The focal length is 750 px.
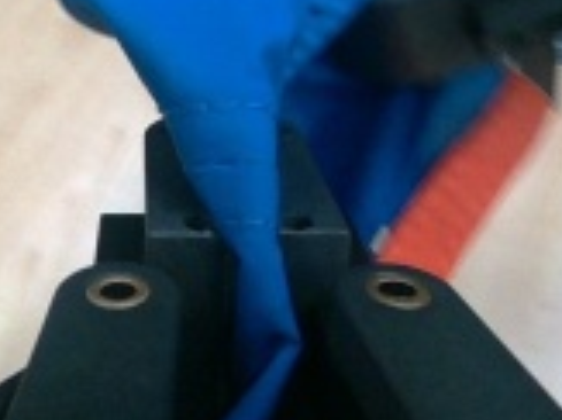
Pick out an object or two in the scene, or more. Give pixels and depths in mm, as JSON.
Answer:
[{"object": "blue cloth", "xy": [243, 25], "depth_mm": 78}]

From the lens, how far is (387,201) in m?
0.13

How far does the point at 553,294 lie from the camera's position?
1.192 ft

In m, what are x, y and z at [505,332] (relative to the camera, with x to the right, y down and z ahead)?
(0.094, 0.052, 0.352)

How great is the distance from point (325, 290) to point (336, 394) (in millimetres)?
11

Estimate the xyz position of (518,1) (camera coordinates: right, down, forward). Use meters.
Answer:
(0.030, -0.027, 0.100)

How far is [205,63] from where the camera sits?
77 millimetres

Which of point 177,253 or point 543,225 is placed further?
point 543,225

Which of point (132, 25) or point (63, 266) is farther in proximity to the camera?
point (63, 266)

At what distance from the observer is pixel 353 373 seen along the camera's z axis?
0.230 feet

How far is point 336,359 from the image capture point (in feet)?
0.24

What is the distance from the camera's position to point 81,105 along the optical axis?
41.3cm

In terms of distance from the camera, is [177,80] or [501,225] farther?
[501,225]

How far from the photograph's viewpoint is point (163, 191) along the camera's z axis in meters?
0.09

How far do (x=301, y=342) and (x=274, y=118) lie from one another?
0.02 meters

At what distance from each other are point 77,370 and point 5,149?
1.192ft

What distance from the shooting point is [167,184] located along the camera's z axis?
89 mm

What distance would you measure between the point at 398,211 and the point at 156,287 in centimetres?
6.2
